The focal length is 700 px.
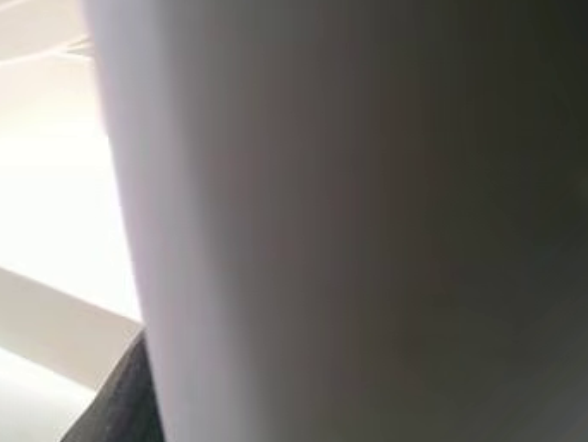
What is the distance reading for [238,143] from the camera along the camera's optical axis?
0.052 metres

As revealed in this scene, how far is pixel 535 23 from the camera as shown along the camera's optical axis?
0.043 meters

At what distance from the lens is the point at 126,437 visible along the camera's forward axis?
6.4 cm

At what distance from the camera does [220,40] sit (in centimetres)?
5.0

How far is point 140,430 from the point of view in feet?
0.211

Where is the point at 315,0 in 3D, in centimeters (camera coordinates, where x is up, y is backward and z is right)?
(1.4, -4.6, 0.1)

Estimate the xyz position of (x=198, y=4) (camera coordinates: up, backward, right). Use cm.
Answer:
(1.6, -5.0, -0.7)

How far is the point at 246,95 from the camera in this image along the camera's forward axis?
0.050m

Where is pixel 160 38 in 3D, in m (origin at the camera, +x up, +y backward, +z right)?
(0.014, -0.054, -0.010)

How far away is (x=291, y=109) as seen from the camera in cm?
4.9

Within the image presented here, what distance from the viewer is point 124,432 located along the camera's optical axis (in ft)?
0.211

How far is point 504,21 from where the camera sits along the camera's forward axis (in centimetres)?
4.3
